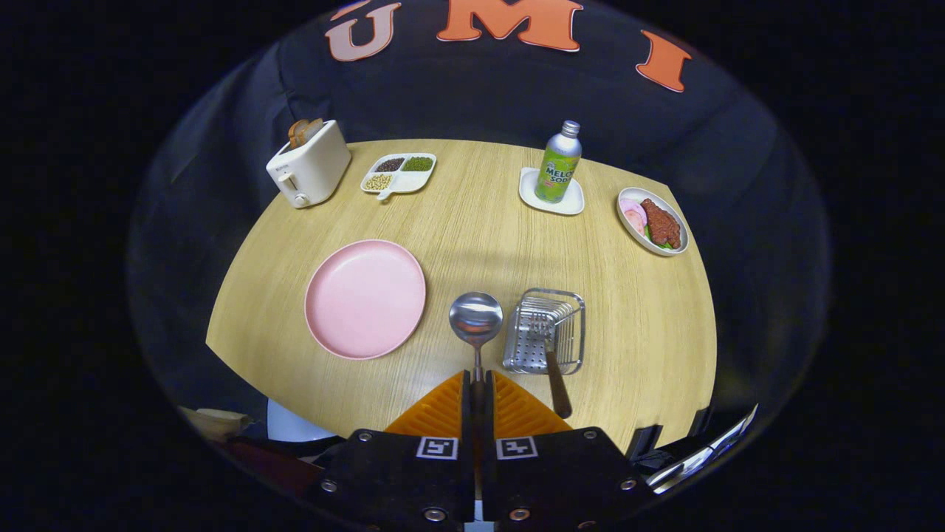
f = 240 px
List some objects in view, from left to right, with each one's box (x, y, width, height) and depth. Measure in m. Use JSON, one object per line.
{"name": "white toaster", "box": [266, 120, 85, 88], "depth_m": 0.364}
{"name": "pink plate", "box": [305, 239, 121, 121], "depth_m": 0.345}
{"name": "white divided dish", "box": [360, 153, 76, 41], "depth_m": 0.467}
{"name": "metal wire basket", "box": [503, 288, 82, 87], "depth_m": 0.321}
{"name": "white divided dish", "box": [519, 167, 66, 49], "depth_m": 0.457}
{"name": "green soda bottle", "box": [535, 120, 47, 83], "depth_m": 0.331}
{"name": "brown meat", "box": [640, 198, 41, 51], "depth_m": 0.390}

